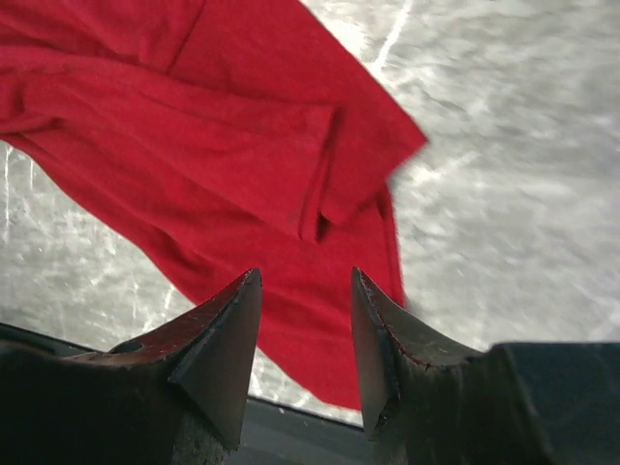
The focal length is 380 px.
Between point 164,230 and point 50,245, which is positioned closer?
point 164,230

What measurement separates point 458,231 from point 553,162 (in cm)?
7.3

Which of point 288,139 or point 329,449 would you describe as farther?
point 329,449

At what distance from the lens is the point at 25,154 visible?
35.8 cm

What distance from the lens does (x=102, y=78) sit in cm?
26.2

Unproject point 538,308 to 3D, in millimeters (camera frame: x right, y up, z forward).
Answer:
(160, -57, 274)

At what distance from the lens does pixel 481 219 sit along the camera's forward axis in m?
0.264

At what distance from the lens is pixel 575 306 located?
26.6 centimetres

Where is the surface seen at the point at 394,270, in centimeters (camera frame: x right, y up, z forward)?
(5.9, -3.1, 29.2)

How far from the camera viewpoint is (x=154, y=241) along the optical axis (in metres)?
0.325

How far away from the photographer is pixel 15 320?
455mm

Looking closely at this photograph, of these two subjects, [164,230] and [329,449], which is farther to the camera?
[329,449]

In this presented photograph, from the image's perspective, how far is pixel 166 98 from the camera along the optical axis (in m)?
0.253

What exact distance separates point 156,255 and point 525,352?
0.333m

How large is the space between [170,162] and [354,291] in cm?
18.9

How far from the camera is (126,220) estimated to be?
32.8 centimetres

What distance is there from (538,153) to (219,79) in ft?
0.700

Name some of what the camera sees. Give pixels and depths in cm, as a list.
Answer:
- red t-shirt [194,145]: 26.3 cm
